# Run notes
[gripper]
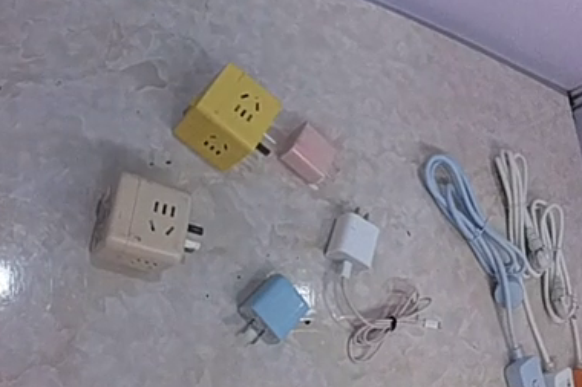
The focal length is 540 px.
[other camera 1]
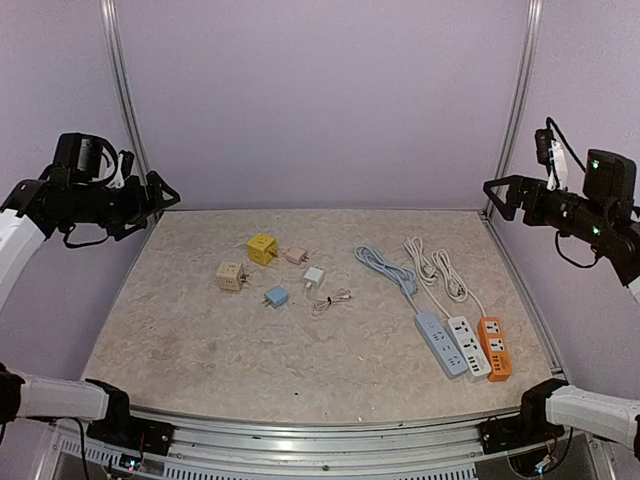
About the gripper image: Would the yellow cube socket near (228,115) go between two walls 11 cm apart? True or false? true
